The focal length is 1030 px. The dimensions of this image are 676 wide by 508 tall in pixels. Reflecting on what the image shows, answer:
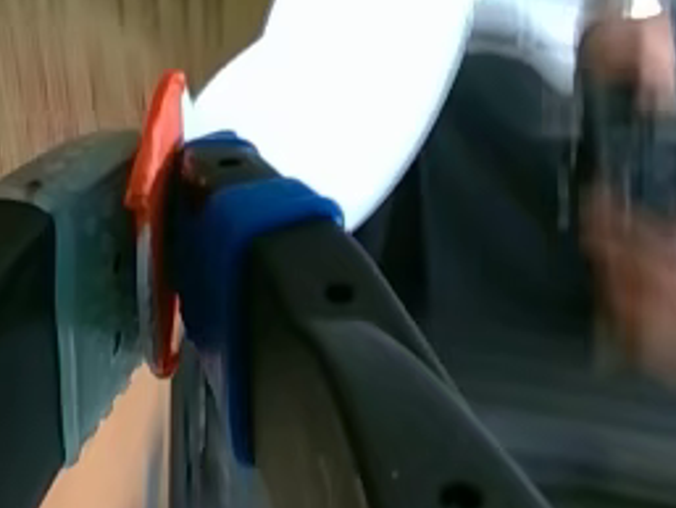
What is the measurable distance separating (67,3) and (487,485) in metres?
0.12

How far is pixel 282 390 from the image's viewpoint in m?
0.09

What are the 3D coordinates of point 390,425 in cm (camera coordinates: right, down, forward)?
(0.3, 1.2, 7.2)

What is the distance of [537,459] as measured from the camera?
87.9 centimetres

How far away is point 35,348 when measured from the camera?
0.09m

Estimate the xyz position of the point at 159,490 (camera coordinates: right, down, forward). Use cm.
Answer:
(-13.8, 18.0, 80.2)

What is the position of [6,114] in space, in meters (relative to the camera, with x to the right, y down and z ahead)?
(-0.060, -0.025, 0.181)

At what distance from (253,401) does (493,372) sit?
2.561 ft

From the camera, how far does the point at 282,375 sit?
3.49 inches

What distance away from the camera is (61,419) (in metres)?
0.11

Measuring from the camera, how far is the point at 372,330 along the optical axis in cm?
8.3

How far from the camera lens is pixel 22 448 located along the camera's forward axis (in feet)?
0.32

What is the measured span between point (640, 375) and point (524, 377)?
95mm

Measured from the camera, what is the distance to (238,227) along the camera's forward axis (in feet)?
0.32

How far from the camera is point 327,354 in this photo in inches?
3.13
